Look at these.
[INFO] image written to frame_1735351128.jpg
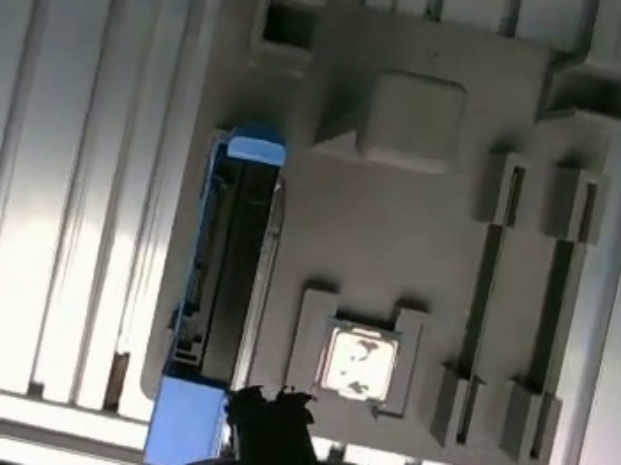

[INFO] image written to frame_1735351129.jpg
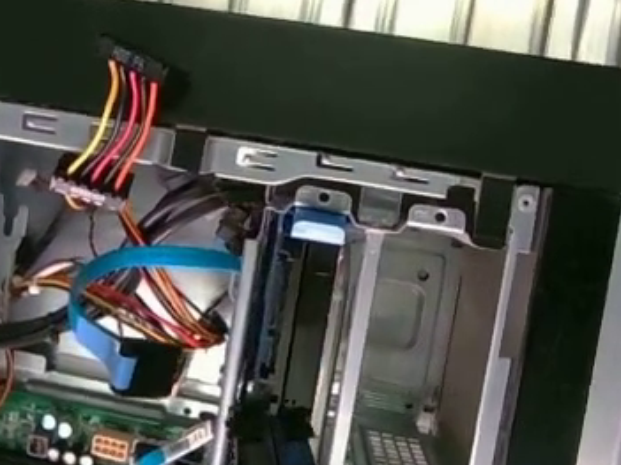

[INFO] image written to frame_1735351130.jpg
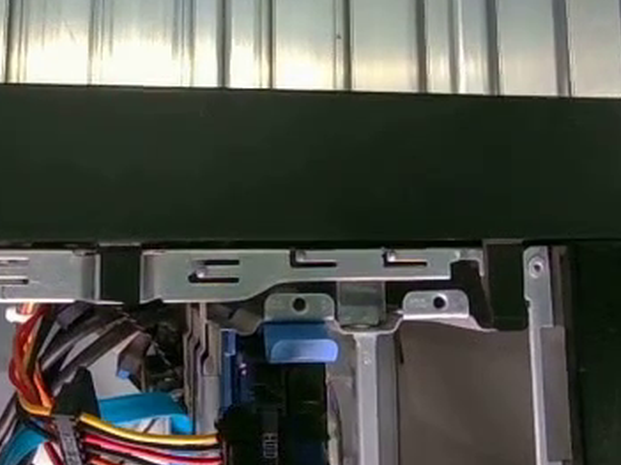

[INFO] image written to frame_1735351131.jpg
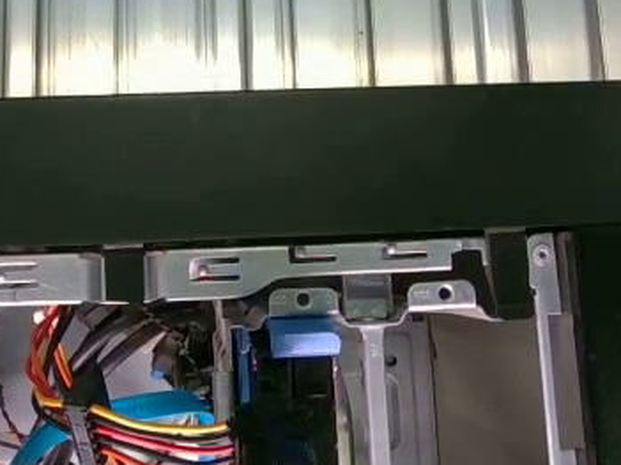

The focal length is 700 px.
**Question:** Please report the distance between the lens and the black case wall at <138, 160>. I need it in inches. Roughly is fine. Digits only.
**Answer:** 6

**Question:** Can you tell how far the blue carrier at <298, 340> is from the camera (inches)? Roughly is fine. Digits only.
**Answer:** 7

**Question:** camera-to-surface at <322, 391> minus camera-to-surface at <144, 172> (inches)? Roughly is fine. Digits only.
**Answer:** 1

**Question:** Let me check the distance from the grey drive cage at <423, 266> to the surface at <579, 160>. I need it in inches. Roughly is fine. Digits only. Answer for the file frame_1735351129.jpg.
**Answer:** 7

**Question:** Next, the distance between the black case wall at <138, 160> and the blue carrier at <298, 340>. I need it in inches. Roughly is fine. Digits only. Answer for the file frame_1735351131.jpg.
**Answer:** 2

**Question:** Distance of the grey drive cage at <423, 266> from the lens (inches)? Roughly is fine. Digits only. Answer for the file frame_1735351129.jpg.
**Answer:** 15

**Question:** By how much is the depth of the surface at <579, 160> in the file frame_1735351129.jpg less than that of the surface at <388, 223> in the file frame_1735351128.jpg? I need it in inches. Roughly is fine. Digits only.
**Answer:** 6

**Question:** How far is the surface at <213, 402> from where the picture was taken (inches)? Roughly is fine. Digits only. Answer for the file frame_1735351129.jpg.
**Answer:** 15

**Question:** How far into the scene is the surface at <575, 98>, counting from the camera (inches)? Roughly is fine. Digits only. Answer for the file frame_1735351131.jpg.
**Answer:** 7

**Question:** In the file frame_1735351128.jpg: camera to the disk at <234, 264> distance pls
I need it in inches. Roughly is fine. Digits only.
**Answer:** 8

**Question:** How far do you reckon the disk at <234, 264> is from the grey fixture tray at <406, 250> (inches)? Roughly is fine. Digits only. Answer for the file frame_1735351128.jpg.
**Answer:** 7

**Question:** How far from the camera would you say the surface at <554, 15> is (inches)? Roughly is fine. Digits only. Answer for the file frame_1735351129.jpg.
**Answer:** 15

